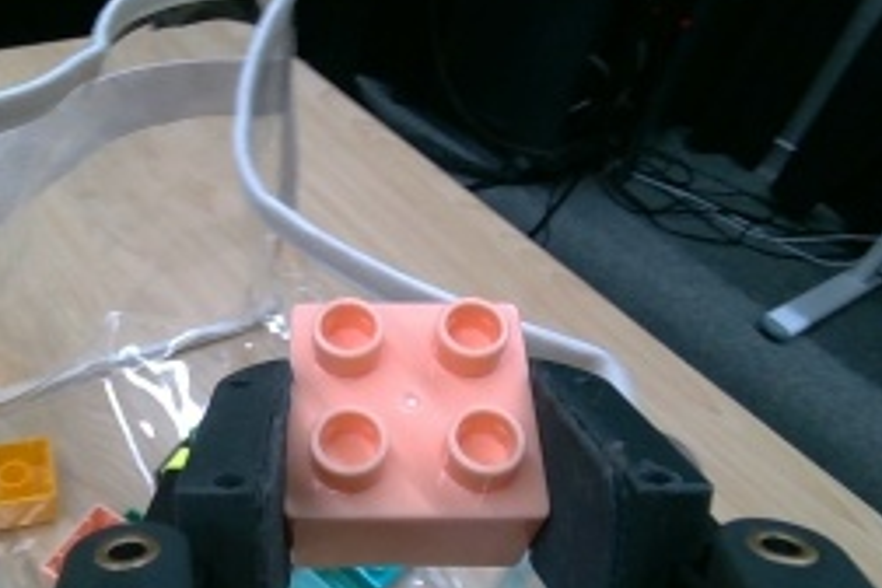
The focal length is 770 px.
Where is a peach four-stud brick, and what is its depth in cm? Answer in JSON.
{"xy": [418, 491], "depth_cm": 8.9}
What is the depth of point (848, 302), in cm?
174.4
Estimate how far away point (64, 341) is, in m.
0.40
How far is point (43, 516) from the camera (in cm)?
32.1
